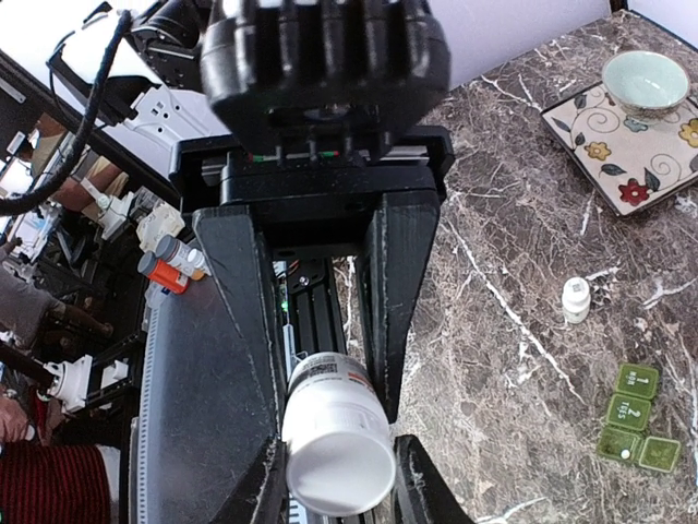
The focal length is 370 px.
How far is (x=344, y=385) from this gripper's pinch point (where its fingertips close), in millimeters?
21

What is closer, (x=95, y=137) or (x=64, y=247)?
(x=95, y=137)

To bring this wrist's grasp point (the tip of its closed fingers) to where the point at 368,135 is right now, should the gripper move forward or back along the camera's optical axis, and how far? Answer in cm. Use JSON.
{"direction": "back", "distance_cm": 1.9}

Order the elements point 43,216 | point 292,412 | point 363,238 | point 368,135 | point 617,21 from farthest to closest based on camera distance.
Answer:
point 43,216 > point 617,21 > point 363,238 > point 292,412 > point 368,135

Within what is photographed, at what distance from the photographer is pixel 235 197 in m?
0.112

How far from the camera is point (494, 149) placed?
1.595 ft

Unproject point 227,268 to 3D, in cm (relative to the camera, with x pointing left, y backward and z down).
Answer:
(3.4, -11.1, 0.2)

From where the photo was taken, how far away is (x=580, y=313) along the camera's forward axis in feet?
1.009

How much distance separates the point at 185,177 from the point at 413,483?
0.118m

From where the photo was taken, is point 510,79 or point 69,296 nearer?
point 510,79

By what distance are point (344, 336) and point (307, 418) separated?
0.392 metres

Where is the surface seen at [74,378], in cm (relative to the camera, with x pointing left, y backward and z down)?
(70.9, -80.0, 30.9)

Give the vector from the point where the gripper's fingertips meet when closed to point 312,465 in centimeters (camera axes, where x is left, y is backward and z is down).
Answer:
(0.7, 0.9, -0.1)

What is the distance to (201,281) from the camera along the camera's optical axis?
0.734 meters

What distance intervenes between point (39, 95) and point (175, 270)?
18.02 inches

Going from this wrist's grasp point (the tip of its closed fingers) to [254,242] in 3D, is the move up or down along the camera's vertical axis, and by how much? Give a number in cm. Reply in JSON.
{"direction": "up", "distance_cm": 5.8}

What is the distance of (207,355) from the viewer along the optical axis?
0.614 m

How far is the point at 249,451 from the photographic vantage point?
468 mm

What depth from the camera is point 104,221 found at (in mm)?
1176

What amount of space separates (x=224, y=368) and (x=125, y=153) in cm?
46.2

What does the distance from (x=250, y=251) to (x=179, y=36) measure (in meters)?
0.143

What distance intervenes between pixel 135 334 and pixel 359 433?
0.841 metres

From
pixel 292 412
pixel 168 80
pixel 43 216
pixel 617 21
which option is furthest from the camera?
pixel 43 216

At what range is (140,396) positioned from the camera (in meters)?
0.678

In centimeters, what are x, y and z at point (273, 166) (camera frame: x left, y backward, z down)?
(2.1, -11.7, -3.1)

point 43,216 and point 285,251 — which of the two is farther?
point 43,216

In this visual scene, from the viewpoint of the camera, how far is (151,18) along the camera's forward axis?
0.172 m
